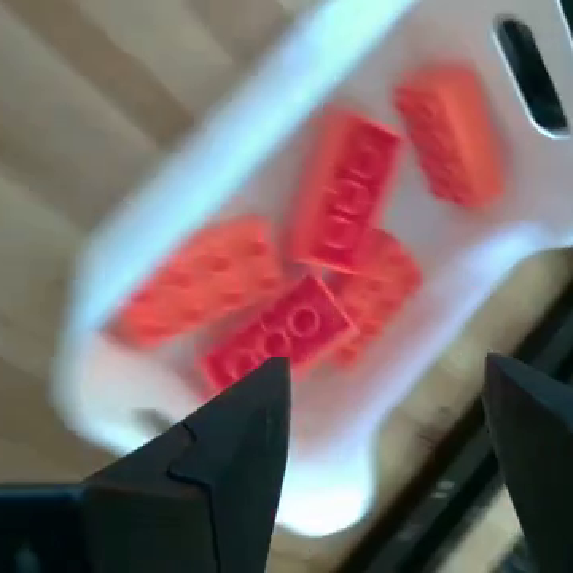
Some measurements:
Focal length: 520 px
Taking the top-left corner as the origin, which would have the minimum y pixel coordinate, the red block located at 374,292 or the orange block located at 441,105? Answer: The orange block.
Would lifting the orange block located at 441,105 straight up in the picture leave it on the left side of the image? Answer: No.
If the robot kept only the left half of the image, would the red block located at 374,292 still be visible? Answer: No.
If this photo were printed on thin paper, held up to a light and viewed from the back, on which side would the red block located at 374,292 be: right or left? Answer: Left.
